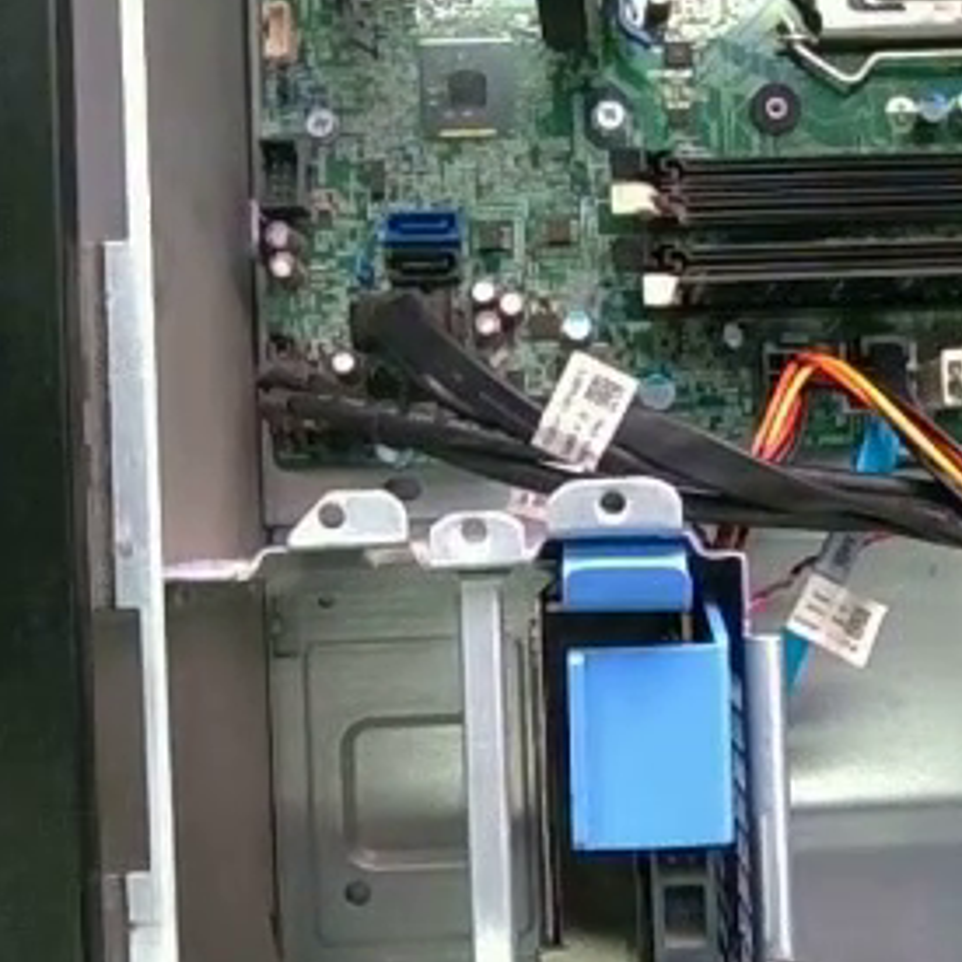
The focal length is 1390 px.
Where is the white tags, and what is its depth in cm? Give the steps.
Pixel: (585, 407)
Edges: (558, 459), (610, 363)
Apparent size = √((610 - 558)² + (459 - 363)²) = 109 px
True size ≈ 2.1 cm
Depth = focal length × true size / apparent size = 1390 × 2.1 / 109 = 26.8 cm
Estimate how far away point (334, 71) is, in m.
0.317
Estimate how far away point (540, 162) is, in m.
0.319
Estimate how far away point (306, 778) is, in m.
0.328
